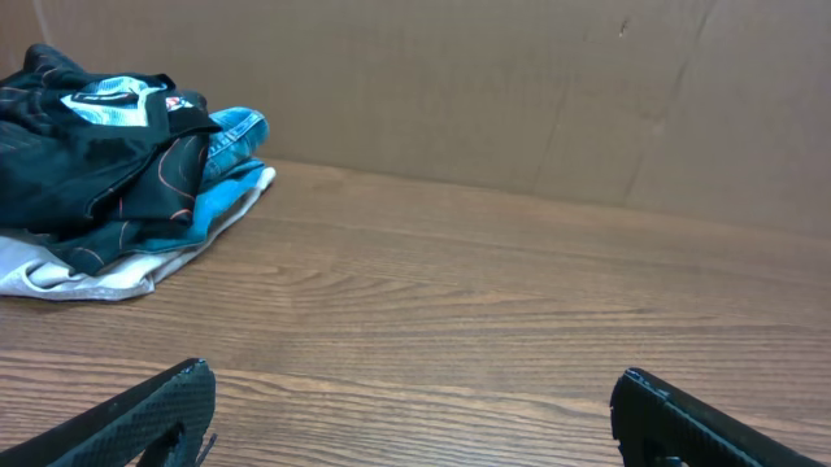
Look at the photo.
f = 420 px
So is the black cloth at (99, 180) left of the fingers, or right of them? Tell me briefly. In this image, the black cloth at (99, 180) sits on the gripper's left.
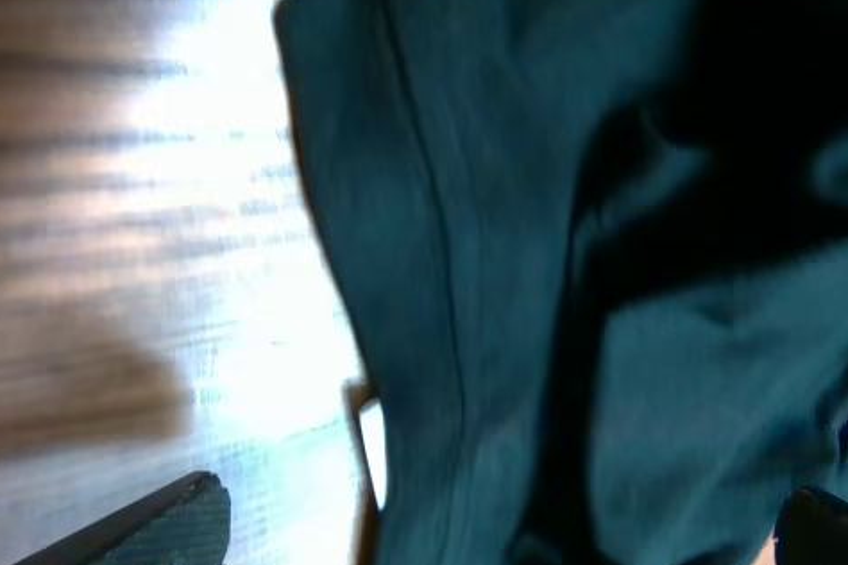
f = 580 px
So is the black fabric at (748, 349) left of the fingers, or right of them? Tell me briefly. In this image, the black fabric at (748, 349) sits on the gripper's right.
